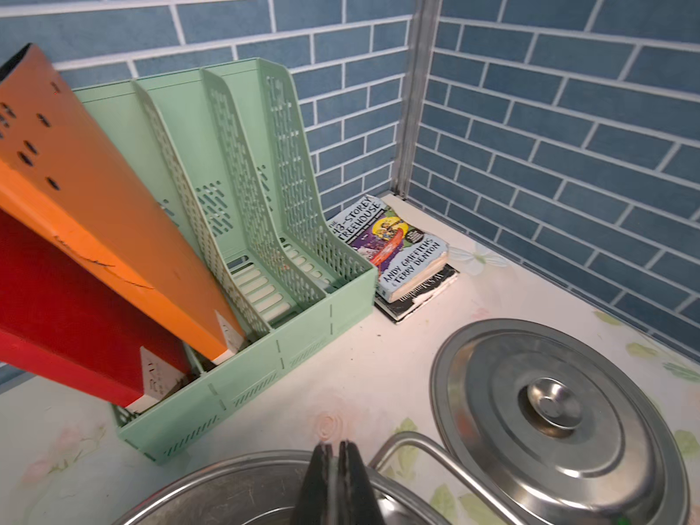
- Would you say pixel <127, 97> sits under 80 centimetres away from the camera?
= yes
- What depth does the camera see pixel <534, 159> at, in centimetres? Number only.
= 52.0
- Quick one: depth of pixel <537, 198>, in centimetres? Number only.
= 54.2
